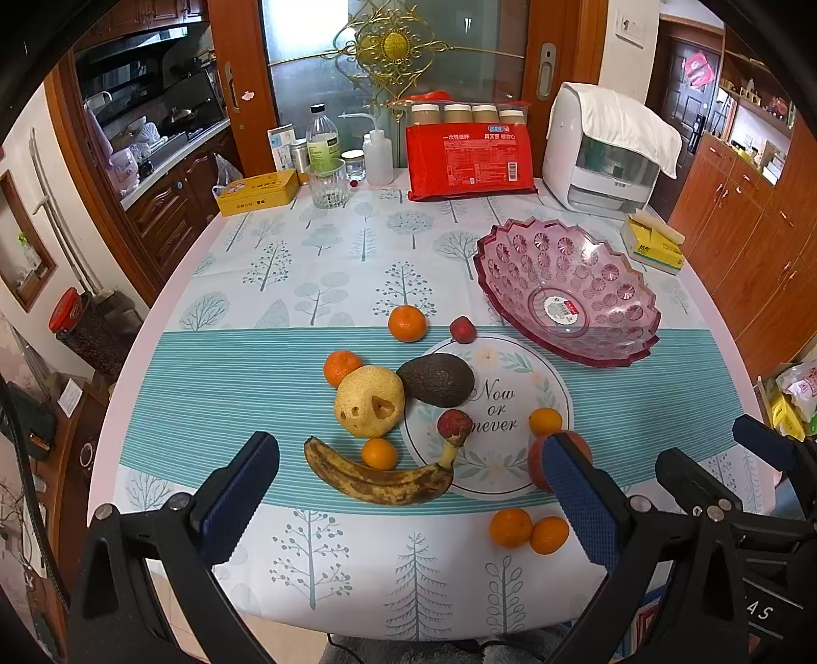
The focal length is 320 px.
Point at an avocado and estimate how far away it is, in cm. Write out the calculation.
Pixel: (435, 379)
Edges: (400, 367), (473, 388)
Apparent size = sqrt((473 - 400)^2 + (388 - 367)^2) = 76 px
Actual size ≈ 7.8 cm
Depth = focal length * actual size / apparent size = 320 * 7.8 / 76 = 32.8 cm
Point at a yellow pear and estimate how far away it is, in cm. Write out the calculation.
Pixel: (368, 401)
Edges: (366, 439), (372, 365)
Apparent size = sqrt((372 - 366)^2 + (439 - 365)^2) = 74 px
Actual size ≈ 7.0 cm
Depth = focal length * actual size / apparent size = 320 * 7.0 / 74 = 30.3 cm
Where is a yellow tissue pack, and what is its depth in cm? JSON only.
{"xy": [653, 245], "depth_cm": 45.5}
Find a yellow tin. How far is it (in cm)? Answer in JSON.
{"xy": [258, 192], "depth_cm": 57.4}
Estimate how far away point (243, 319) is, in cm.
41.6
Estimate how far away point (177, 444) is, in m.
0.304
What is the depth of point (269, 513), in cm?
26.7
